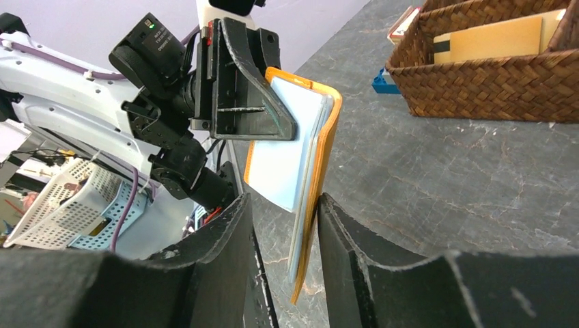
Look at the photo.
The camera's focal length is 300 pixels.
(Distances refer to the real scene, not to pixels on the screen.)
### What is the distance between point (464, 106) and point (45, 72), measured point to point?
Approx. 48.2 centimetres.

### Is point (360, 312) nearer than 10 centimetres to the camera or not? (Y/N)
Y.

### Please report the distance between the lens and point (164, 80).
Approx. 31.7 centimetres.

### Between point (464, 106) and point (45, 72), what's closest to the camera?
Point (464, 106).

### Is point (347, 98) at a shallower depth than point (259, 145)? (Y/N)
N.

